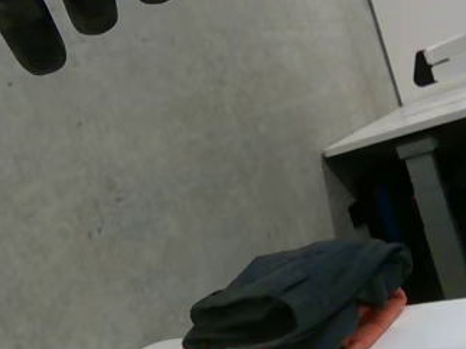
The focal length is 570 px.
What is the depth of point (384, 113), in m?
2.511
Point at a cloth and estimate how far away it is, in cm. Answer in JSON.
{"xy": [292, 303], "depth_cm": 56.0}
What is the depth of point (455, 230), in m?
1.684
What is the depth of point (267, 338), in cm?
59.5
